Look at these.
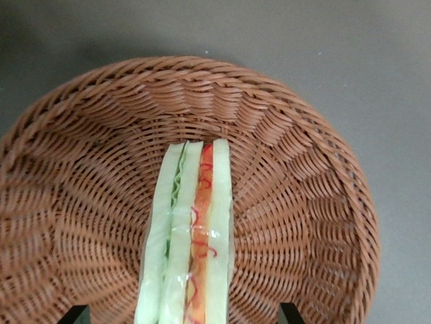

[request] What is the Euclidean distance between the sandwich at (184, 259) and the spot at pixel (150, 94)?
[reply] The distance is about 11.7 centimeters.
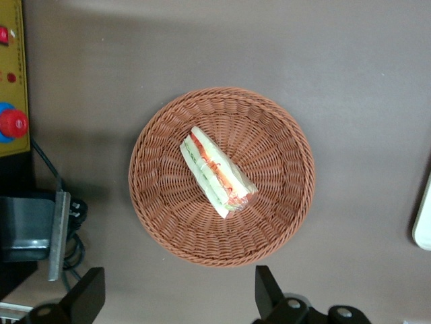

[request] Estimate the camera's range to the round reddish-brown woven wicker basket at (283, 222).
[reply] Estimated at 44.1 centimeters.
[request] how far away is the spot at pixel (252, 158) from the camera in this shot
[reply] Close to 44.1 centimeters.
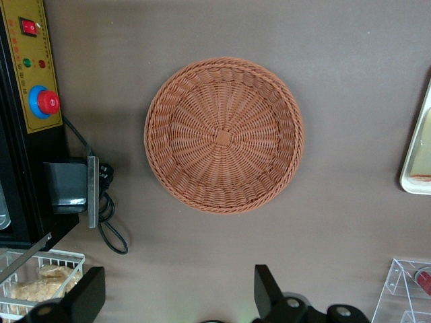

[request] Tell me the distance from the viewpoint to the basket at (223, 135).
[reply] Roughly 51.9 centimeters.
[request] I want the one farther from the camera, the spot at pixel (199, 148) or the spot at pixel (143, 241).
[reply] The spot at pixel (143, 241) is deeper.
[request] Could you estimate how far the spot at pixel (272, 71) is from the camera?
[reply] Approximately 48.9 centimeters.
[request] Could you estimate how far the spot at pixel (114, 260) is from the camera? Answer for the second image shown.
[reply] That's 50.5 centimeters.
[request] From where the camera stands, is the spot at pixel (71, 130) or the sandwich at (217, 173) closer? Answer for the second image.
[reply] The sandwich at (217, 173) is nearer.
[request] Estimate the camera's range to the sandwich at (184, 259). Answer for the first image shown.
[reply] The camera is 18.7 centimeters from the sandwich at (184, 259).
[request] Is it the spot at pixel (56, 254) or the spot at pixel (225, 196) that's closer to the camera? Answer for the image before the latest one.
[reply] The spot at pixel (225, 196) is the nearer one.
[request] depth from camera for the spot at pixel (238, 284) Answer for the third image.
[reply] I'd estimate 65.0 centimeters.
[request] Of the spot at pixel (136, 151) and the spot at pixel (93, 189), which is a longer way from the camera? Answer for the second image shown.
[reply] The spot at pixel (93, 189) is further.
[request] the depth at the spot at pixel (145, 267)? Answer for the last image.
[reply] 65.4 centimeters, roughly.
